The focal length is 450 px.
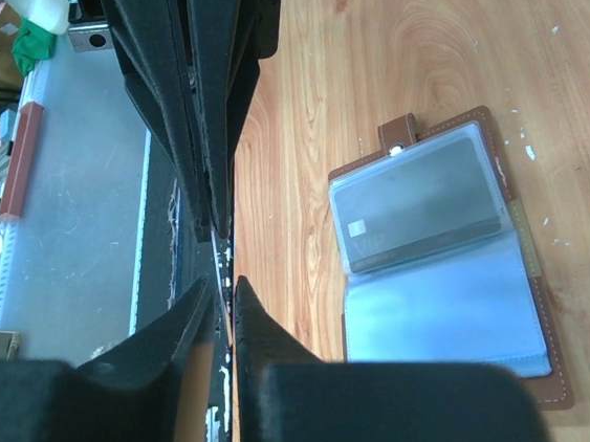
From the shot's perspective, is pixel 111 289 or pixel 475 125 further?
pixel 111 289

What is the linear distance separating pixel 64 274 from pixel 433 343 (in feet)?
1.484

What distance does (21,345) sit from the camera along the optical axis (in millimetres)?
535

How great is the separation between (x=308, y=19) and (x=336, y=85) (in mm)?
82

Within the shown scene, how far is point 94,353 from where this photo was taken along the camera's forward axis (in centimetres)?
43.1

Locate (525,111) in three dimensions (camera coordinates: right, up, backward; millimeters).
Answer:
(121, 58, -256)

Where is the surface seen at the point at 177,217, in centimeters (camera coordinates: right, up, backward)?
(-10.9, 0.3, -40.8)

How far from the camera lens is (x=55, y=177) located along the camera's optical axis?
24.13 inches

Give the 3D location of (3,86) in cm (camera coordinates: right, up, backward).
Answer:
(-206.8, 96.1, -297.2)

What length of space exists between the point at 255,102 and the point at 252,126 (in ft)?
0.077

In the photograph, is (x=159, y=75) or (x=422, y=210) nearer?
(x=159, y=75)

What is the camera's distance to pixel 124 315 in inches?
16.41

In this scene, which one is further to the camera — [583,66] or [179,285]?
[179,285]

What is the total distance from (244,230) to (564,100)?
220mm

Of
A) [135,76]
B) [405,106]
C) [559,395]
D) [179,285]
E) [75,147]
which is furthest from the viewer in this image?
[75,147]

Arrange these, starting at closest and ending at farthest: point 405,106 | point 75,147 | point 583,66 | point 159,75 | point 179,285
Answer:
point 159,75 < point 583,66 < point 405,106 < point 179,285 < point 75,147

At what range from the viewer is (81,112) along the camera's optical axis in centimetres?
62.1

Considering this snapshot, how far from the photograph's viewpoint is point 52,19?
74.6 centimetres

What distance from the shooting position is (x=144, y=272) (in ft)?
1.368

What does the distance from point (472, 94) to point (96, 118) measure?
482 millimetres

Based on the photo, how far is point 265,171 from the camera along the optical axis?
0.363 metres

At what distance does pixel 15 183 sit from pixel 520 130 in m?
0.693

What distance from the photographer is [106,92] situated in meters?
0.588
